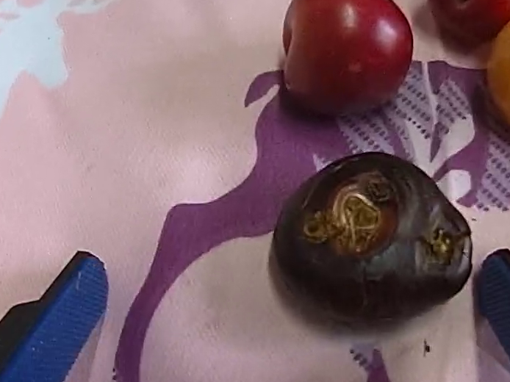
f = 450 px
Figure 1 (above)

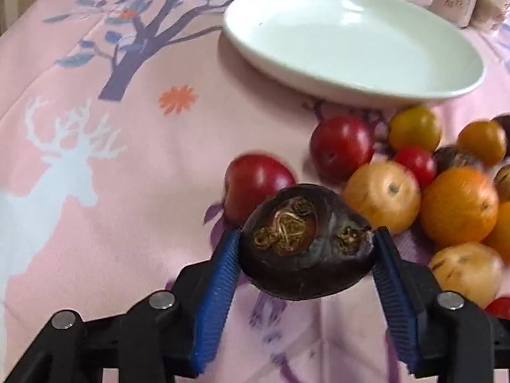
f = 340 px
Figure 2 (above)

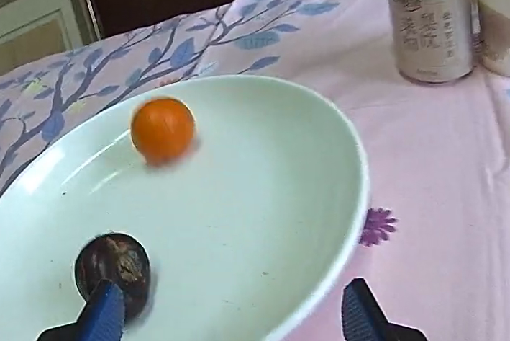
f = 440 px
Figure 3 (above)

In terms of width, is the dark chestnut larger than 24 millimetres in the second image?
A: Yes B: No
A
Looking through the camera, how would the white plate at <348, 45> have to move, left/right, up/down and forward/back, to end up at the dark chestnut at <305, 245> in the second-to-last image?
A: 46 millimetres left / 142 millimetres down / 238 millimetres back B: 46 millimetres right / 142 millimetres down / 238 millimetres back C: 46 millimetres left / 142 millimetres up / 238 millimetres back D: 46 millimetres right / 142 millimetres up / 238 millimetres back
A
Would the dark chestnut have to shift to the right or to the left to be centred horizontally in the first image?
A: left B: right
A
